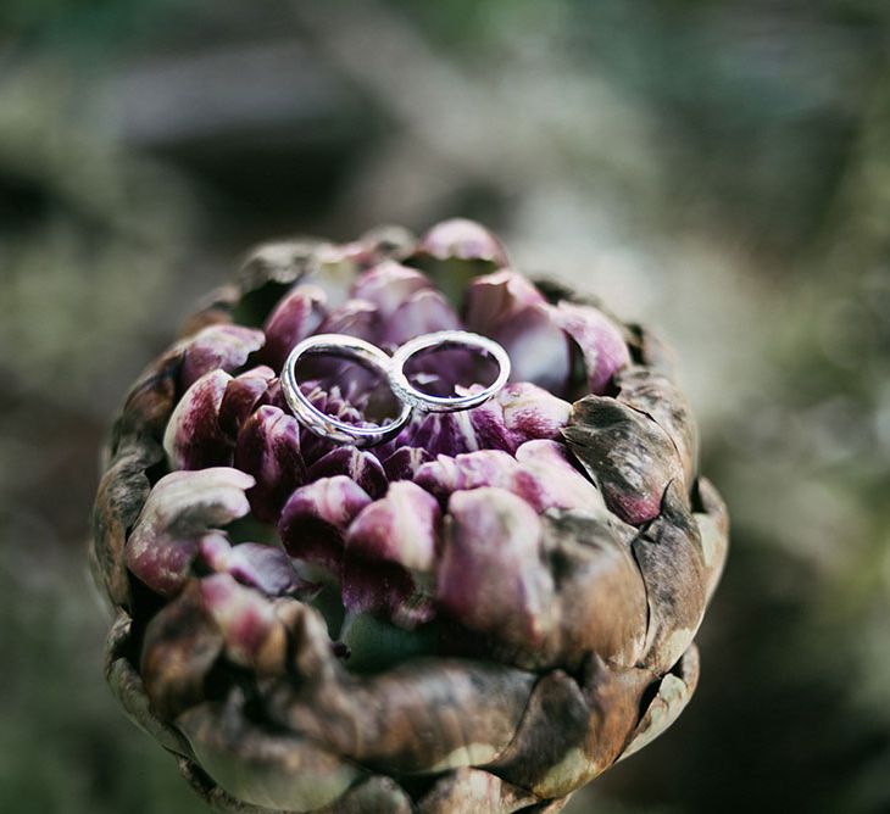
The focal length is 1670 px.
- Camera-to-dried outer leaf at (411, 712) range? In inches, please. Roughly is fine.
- around 10 in
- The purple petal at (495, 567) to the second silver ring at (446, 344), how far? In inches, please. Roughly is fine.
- around 2 in
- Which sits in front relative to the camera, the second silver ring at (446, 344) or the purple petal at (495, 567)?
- the purple petal
